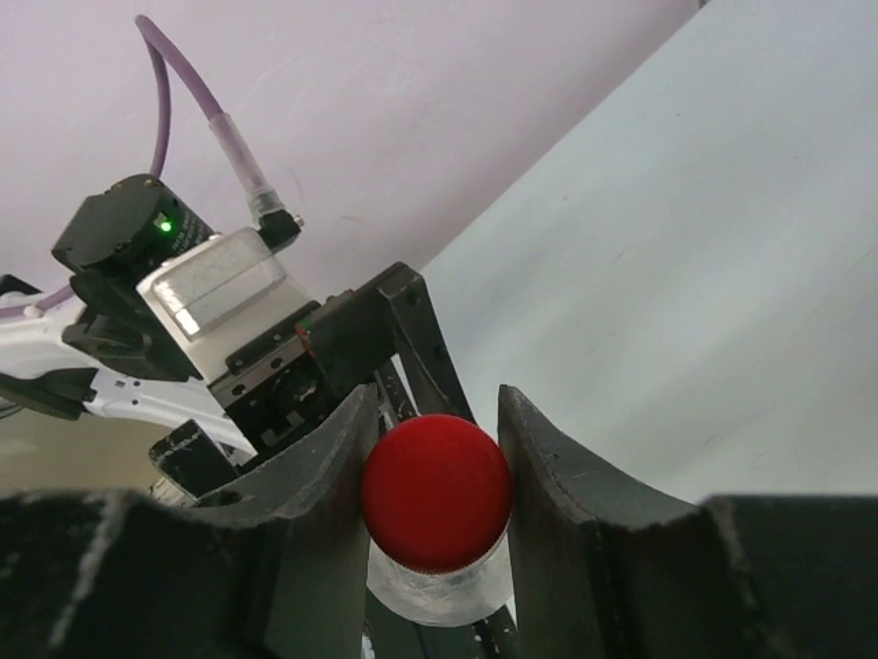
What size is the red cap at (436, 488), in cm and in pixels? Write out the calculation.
Actual size ~ 3.0 cm
Edges: (436, 415), (436, 571)
Size in pixels = 571 - 415 = 156 px
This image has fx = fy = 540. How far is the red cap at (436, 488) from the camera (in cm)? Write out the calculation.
Depth = focal length * actual size / size in pixels = 540 * 3.0 / 156 = 10.4 cm
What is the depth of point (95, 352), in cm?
32.6
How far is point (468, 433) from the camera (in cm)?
10.9
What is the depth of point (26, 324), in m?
0.38
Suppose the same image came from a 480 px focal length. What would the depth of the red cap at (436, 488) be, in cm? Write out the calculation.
Depth = focal length * actual size / size in pixels = 480 * 3.0 / 156 = 9.2 cm
